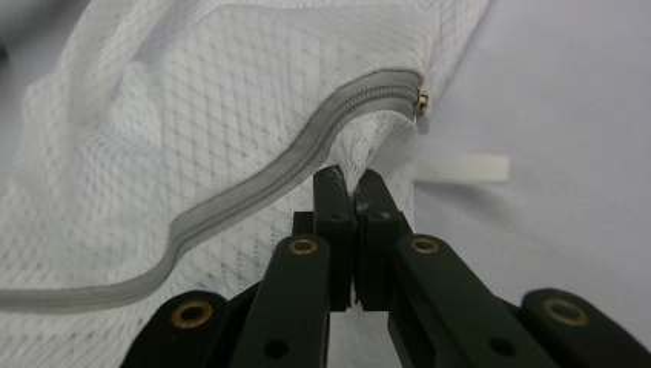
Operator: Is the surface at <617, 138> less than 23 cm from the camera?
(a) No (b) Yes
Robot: b
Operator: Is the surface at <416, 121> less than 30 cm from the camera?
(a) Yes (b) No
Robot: a
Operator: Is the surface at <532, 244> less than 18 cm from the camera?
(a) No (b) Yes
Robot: b
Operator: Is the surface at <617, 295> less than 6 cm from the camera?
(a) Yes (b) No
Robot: b
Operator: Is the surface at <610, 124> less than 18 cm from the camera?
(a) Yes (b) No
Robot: a
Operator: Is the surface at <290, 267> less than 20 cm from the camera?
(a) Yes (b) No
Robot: a
